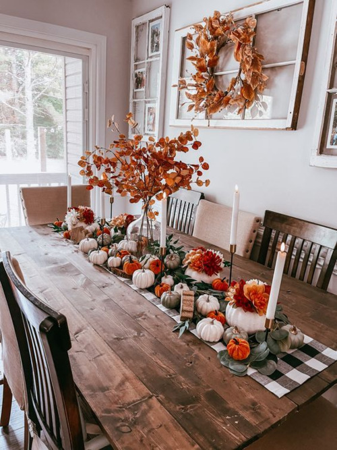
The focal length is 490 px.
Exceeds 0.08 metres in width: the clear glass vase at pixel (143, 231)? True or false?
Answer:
true
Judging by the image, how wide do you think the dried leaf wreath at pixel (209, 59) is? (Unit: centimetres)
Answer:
roughly 57 centimetres
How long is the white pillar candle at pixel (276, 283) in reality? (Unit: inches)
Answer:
roughly 9 inches
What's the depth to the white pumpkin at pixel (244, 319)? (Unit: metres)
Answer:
roughly 1.66 metres
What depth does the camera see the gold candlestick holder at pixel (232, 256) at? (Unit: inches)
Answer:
roughly 71 inches
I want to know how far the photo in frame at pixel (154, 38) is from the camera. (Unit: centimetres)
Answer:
roughly 359 centimetres
